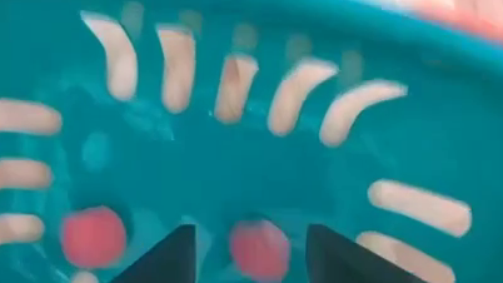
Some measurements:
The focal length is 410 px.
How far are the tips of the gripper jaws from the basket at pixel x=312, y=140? 9.8 cm
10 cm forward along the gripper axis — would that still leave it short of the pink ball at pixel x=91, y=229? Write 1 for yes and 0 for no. 0
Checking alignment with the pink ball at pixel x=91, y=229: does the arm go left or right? Left
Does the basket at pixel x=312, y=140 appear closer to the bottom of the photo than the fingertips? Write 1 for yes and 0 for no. 0
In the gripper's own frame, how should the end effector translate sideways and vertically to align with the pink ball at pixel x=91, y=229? Left by 7.1 cm, down by 3.9 cm
